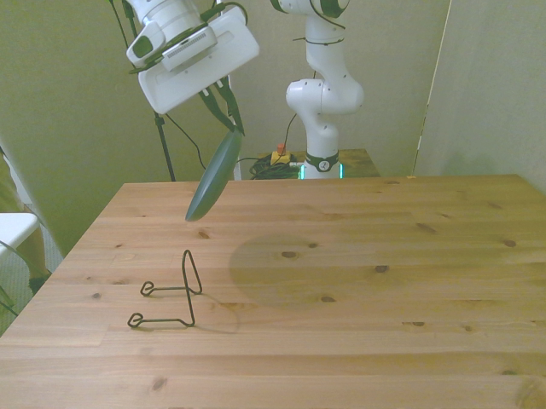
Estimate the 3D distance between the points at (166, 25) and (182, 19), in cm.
2.4
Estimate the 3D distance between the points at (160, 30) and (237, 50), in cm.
11.7
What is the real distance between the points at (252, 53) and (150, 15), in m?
0.16
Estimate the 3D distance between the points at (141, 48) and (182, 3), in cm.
9.0
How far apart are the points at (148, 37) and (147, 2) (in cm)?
4.5
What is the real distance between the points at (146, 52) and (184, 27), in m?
0.07
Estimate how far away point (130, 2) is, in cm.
49.5
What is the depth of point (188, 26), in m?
0.49
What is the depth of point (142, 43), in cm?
49.9
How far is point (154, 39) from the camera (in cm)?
49.6
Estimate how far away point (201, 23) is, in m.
0.51
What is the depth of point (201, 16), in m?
0.52
